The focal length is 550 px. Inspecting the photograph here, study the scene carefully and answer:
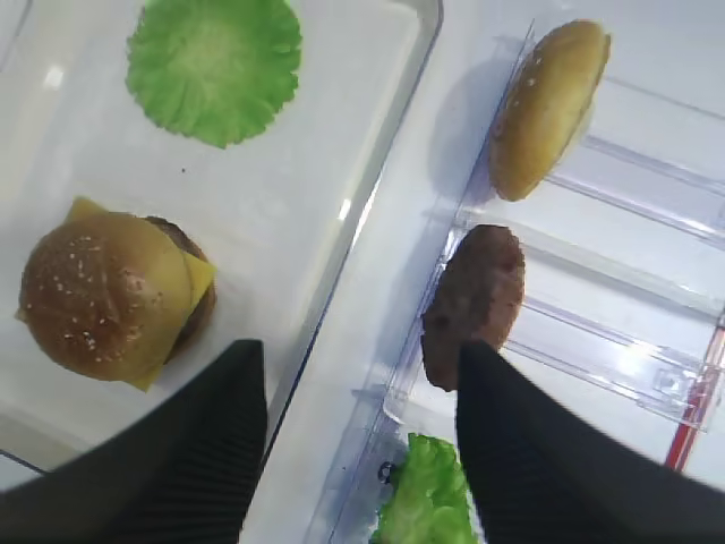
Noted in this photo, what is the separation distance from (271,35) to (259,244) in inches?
5.35

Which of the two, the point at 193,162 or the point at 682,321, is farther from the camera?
the point at 193,162

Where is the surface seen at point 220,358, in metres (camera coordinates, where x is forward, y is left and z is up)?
(0.107, 0.028, -0.020)

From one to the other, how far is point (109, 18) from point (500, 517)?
397 millimetres

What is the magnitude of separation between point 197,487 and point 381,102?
1.015 feet

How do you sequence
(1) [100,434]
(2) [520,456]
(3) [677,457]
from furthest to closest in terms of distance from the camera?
(1) [100,434] > (3) [677,457] > (2) [520,456]

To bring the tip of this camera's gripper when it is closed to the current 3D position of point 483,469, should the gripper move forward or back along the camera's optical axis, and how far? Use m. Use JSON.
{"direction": "back", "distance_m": 0.021}

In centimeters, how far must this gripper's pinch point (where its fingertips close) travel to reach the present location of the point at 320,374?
23.6

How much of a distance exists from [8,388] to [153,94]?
216 millimetres

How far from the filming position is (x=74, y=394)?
36.3cm

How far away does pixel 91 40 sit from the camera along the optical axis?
14.71 inches

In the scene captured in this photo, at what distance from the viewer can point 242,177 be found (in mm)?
361

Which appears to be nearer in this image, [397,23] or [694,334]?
[694,334]

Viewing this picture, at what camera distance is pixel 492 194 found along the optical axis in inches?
13.70

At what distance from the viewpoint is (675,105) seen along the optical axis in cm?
34.0

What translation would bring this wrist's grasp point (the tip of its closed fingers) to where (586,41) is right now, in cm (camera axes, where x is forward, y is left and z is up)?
(13.3, -10.1, 12.3)

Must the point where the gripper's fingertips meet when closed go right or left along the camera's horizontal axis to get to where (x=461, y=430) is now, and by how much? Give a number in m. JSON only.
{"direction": "right", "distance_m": 0.020}

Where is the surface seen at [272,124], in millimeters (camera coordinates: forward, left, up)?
(361, 61, 85)

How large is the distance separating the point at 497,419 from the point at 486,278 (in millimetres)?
173

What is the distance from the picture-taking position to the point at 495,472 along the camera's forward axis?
0.09m

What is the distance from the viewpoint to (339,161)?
35.6 cm

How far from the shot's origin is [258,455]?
0.11 metres

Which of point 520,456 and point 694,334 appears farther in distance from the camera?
point 694,334

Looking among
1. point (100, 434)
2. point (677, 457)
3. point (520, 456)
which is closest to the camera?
point (520, 456)

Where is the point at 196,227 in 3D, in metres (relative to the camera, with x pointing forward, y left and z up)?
(0.361, 0.110, 0.018)

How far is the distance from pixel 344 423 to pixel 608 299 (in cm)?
17.9

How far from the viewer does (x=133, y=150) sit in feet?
1.20
